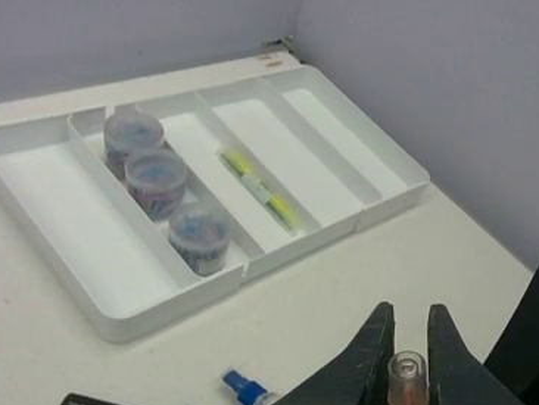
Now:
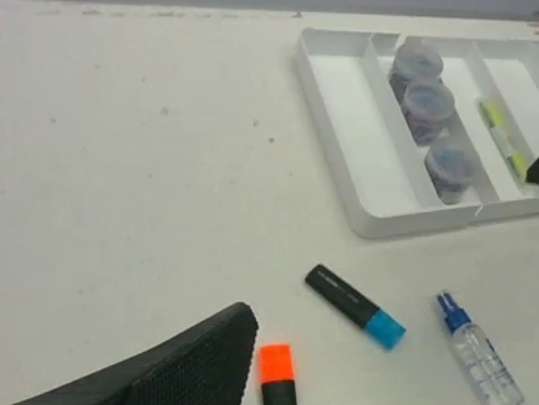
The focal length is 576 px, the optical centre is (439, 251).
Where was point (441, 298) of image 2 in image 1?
[227, 378]
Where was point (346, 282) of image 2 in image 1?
[109, 401]
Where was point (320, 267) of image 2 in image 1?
[71, 397]
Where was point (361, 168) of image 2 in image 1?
[97, 266]
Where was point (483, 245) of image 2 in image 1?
[262, 303]
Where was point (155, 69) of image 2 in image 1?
out of view
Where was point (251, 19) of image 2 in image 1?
out of view
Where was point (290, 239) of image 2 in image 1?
[24, 377]
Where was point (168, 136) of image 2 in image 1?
out of view
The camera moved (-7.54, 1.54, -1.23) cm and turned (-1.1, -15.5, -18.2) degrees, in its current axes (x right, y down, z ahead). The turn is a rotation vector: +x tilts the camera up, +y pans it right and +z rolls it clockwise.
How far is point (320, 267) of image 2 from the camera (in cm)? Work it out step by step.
Match in image 1: (71, 397)
Lens distortion: too large to triangulate
Depth: about 54.3 cm
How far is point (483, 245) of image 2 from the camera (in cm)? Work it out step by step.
Match in image 1: (262, 303)
Lens distortion: small
Without the rotation = (262, 303) rotated by (1.1, 15.5, 18.2) degrees = (415, 259)
Disparity in x = 415 - 483 = -68 px
Pixels from centre = 415 - 439 = -24 px
Depth = (focal length * move right - pixels from centre * move ahead) / disparity = (576 * (-7.54) - (-24) * (-1.23)) / (-68) = (-4343.04 - 29.52) / (-68) = -4372.56 / (-68) = 64.3 cm
